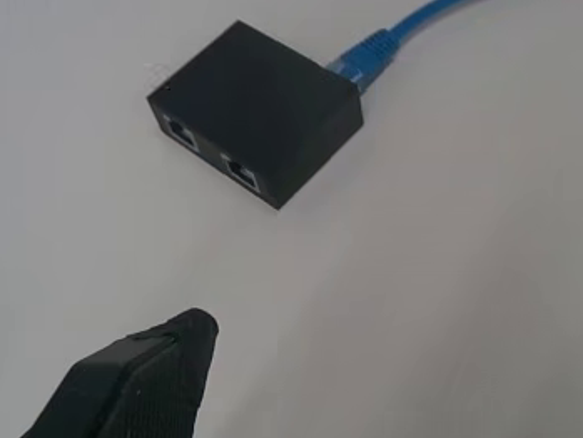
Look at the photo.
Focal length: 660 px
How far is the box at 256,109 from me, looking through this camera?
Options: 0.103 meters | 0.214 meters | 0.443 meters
0.214 meters
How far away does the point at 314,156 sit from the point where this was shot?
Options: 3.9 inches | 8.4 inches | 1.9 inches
8.4 inches
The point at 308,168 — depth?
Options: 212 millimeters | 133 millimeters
212 millimeters
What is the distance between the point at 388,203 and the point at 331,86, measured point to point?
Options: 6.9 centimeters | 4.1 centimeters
4.1 centimeters
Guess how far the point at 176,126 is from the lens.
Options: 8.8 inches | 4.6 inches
8.8 inches
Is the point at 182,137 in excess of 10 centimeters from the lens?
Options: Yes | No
Yes
